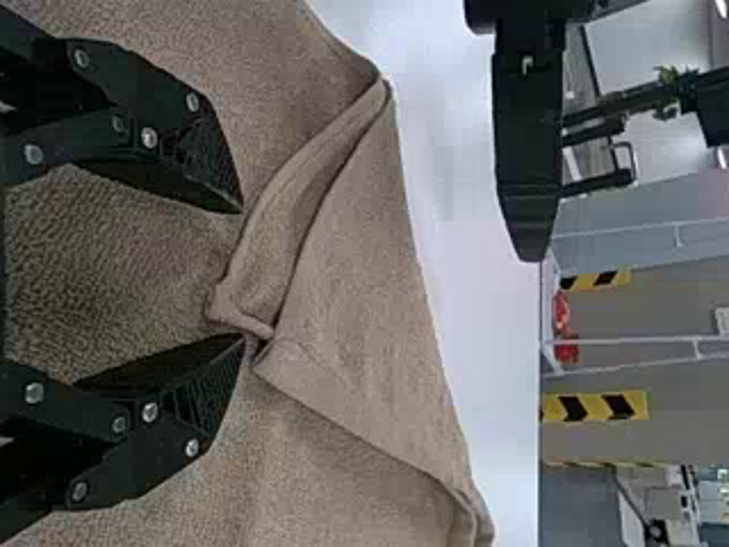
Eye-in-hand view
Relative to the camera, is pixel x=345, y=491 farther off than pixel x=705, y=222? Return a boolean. false
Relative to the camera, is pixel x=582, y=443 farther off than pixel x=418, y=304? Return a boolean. true
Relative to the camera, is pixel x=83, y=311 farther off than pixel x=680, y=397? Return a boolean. false
